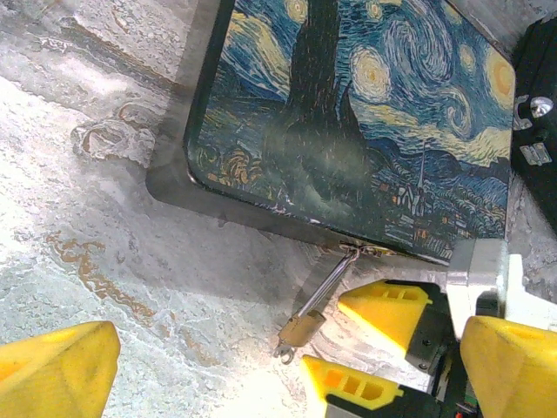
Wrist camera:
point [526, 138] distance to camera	385 millimeters.
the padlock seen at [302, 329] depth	235 millimeters.
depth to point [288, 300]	251 millimeters.
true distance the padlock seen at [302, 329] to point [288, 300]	25 millimeters.
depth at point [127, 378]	192 millimeters.
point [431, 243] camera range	207 millimeters.
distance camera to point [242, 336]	231 millimeters.
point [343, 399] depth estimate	179 millimeters.
